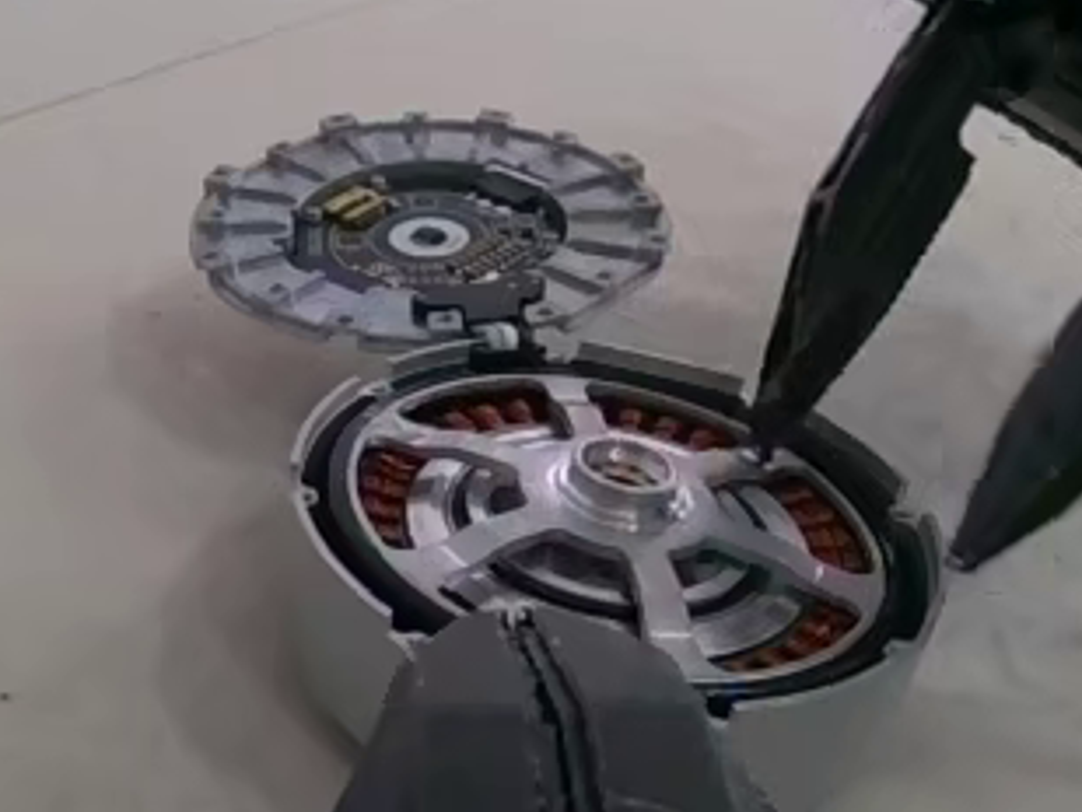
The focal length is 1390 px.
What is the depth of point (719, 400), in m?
0.225
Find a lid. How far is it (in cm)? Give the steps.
Location: (418, 229)
Endpoints: (194, 231), (667, 231)
Span in the image = 667 - 194 = 473 px
Actual span ~ 9.0 cm
Distance = focal length * actual span / span in the image = 1390 * 9.0 / 473 = 26.4 cm
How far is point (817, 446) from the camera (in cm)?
21.3
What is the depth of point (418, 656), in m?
0.086
